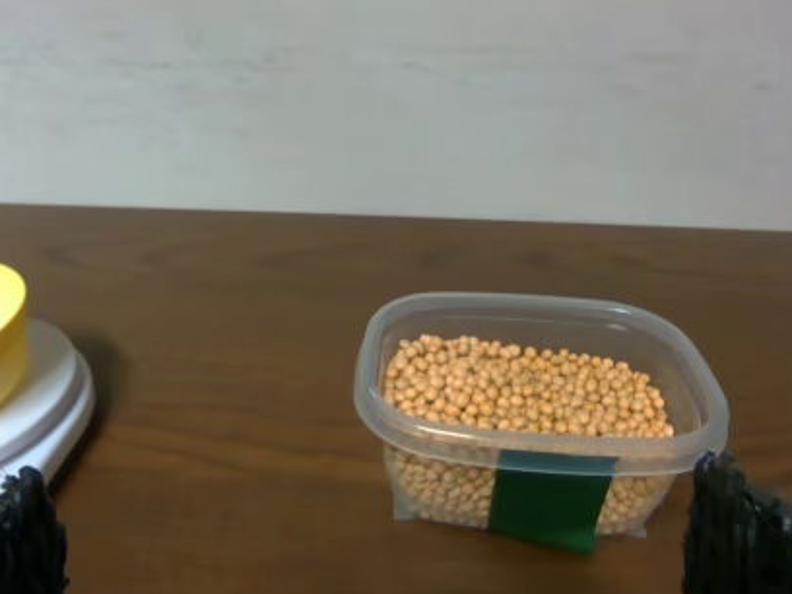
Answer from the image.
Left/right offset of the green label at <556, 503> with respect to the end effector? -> right by 8.3 cm
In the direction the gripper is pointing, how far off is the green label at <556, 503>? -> 14.0 cm
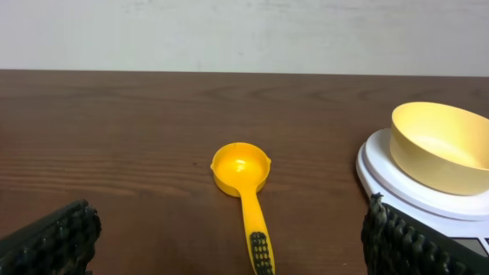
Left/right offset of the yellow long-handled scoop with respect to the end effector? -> right by 1.4 cm
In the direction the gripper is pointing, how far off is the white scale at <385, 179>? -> 16.4 cm
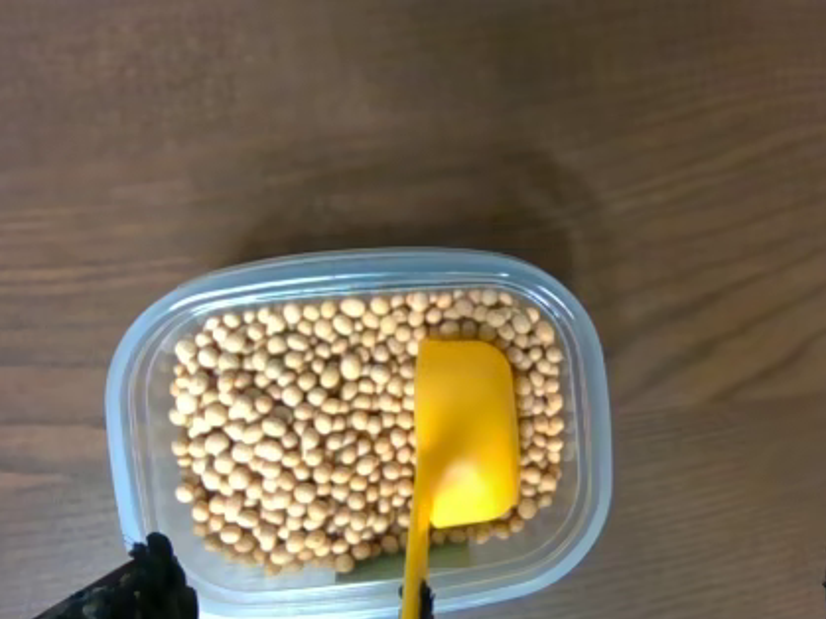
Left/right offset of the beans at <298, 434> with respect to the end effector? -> left by 6.5 cm
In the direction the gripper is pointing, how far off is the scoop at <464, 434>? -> 10.6 cm
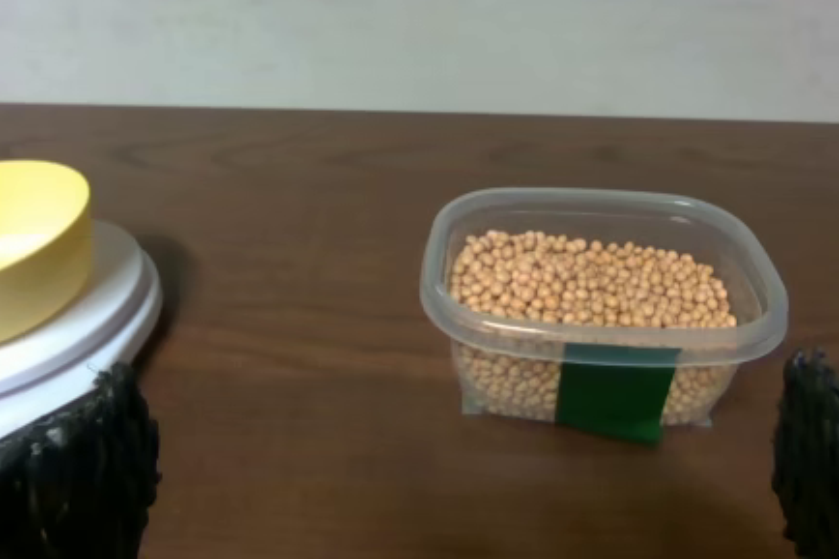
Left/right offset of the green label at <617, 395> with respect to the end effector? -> right by 7.1 cm
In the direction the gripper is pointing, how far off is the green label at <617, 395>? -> 14.2 cm
